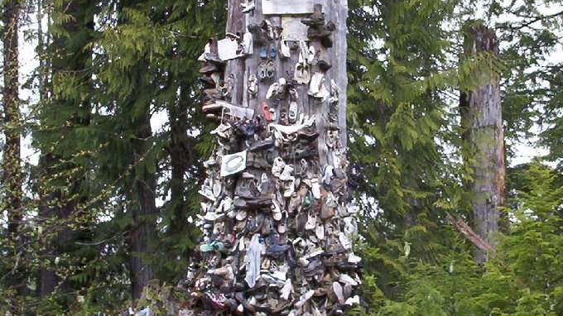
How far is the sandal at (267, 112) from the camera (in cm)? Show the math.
Endpoints: (265, 102), (269, 123)
True span ≈ 16.7 cm
Span in the image = √((269 - 265)² + (123 - 102)²) = 21 px
Focal length ≈ 840 px
Depth = focal length · true span / span in the image = 840 · 16.7 / 21 = 668.0 cm
